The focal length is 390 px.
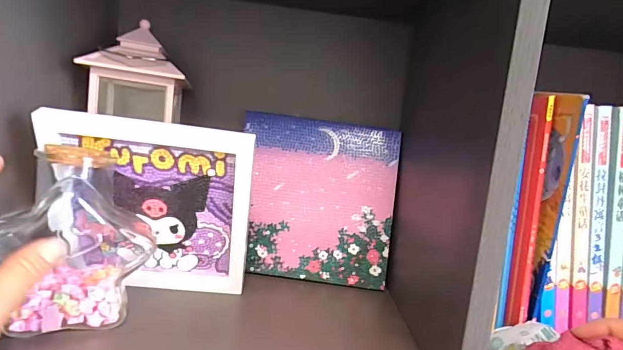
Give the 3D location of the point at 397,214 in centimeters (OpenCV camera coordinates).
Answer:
(10.4, 4.8, 47.7)

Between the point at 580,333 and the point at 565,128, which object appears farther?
the point at 565,128

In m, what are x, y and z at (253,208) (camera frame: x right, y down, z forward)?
(-0.070, 0.042, 0.484)

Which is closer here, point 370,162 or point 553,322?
point 553,322

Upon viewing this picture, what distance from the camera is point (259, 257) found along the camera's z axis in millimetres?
475

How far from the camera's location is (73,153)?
11.80 inches

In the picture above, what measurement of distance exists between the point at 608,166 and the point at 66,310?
480 millimetres

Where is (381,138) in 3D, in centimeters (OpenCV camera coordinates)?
(8.7, -4.5, 49.7)

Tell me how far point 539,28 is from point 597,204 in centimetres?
21.8

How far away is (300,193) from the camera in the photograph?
487 mm

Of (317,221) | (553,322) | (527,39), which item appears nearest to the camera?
(527,39)

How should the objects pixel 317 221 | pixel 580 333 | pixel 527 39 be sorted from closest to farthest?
pixel 527 39 < pixel 580 333 < pixel 317 221

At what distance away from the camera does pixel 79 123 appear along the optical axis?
1.088 feet

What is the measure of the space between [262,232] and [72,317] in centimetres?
22.4

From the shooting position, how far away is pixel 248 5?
1.675 ft

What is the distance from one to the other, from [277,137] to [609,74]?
47.0cm

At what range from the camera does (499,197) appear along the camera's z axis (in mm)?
244

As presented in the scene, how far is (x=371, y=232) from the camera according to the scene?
0.478 metres

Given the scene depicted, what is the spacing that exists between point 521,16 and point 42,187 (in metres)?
0.351

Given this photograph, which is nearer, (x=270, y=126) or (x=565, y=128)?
(x=565, y=128)

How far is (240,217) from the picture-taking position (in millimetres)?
365

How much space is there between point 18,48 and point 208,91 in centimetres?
20.6

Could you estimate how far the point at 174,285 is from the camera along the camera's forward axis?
1.314ft
